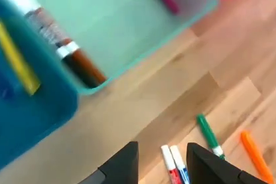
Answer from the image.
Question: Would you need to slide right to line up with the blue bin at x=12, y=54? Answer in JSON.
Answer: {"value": false}

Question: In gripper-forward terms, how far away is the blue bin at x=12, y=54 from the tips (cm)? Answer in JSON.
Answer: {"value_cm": 13}

